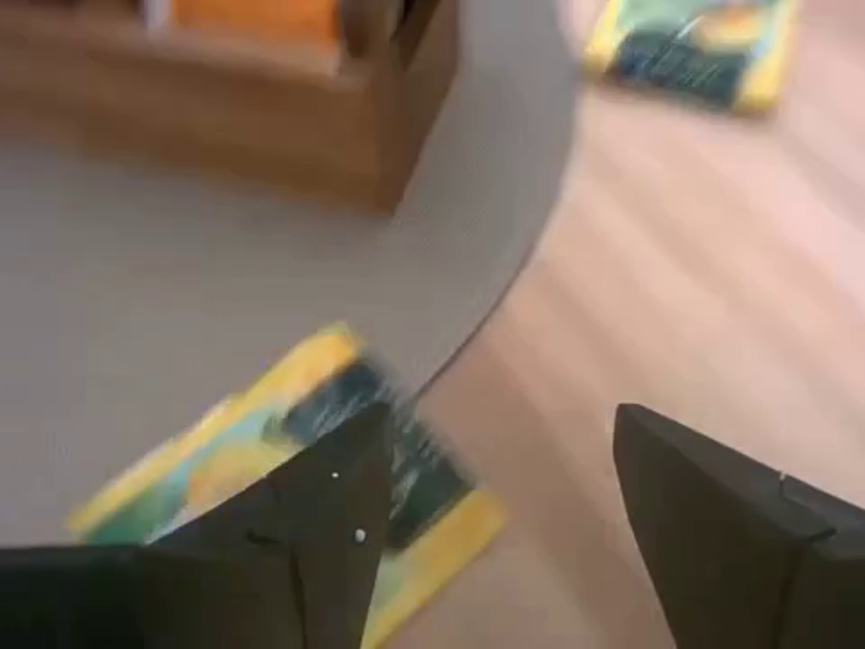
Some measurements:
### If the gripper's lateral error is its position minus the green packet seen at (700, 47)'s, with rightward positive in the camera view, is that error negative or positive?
negative

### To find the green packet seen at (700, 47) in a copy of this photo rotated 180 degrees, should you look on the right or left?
left

